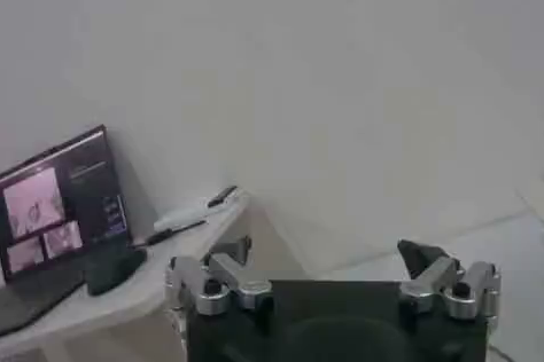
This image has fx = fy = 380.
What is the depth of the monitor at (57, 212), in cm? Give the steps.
Real size ≈ 24.6 cm
Edge pixels: (38, 155), (72, 256)
Size in the image = √((72 − 38)² + (256 − 155)²) = 107 px
Distance = focal length × real size / size in the image = 380 × 24.6 / 107 = 87.4 cm
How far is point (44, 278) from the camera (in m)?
0.77
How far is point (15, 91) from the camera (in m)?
0.85
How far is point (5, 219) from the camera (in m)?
0.90
